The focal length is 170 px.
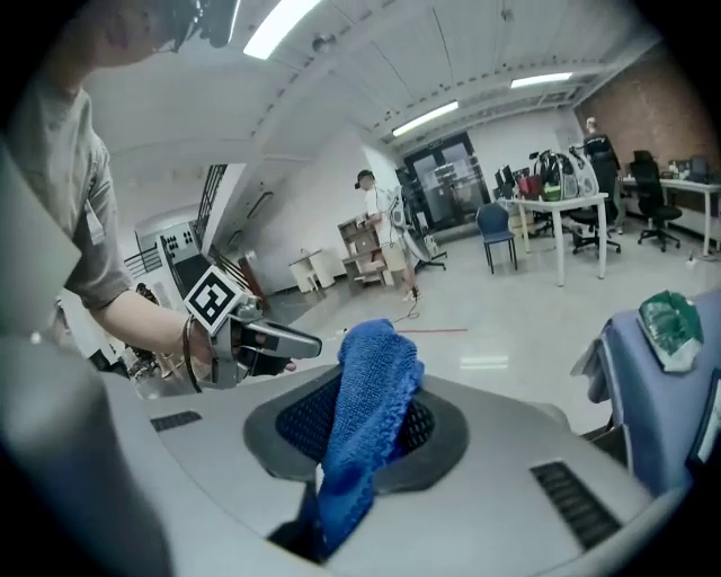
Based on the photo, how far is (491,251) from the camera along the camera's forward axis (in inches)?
98.56

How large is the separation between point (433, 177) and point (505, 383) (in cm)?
491.9

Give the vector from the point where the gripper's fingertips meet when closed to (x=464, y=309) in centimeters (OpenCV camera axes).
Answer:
(101.8, 20.7, 140.3)

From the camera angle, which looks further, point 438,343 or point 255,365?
point 438,343

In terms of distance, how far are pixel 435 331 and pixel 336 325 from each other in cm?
135.9

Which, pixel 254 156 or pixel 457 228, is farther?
pixel 457 228

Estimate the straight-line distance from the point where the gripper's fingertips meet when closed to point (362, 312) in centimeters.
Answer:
230.0

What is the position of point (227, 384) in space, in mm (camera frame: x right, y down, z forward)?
(-186, 142, 179)

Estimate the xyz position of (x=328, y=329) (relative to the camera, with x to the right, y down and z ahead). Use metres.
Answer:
(-0.449, 0.641, 2.260)

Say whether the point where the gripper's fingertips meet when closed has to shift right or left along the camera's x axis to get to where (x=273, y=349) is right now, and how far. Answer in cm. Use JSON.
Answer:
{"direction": "left", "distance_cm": 10.7}

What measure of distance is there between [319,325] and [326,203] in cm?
228.2

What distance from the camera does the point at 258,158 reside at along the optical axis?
1.968m

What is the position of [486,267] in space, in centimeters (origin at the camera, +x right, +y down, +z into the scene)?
(177.2, -21.5, 210.4)

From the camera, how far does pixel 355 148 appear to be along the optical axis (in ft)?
7.845

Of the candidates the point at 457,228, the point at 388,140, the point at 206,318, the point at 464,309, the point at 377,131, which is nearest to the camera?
the point at 206,318

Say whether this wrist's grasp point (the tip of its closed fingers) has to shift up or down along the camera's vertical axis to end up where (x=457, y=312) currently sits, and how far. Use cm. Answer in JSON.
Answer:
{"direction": "down", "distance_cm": 23.7}

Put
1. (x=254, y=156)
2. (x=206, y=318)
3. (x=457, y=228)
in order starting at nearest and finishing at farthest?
(x=206, y=318), (x=254, y=156), (x=457, y=228)

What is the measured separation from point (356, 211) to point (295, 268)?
5.900 feet

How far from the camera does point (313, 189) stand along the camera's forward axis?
312.3 cm

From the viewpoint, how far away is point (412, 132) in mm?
3036

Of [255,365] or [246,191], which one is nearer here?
[255,365]

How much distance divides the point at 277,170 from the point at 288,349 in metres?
3.970

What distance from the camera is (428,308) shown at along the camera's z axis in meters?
1.811

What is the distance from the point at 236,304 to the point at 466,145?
5.362 m

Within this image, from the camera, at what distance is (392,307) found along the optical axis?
2.175 meters

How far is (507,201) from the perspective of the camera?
2202mm

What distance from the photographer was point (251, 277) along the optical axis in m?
3.460
